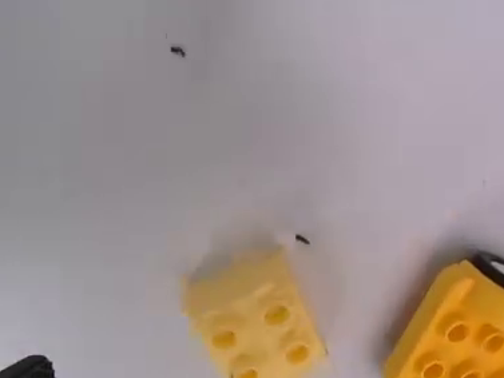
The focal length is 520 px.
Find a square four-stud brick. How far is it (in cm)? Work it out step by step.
Position in the image: (258, 326)
Opposite edges: (207, 347), (305, 303)
Apparent span = √((305 - 207)² + (347 - 303)²) = 107 px
Real span ≈ 3.0 cm
Depth = focal length · real span / apparent span = 520 · 3.0 / 107 = 14.6 cm
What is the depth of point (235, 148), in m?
0.150
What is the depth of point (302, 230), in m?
0.165
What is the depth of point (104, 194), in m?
0.146
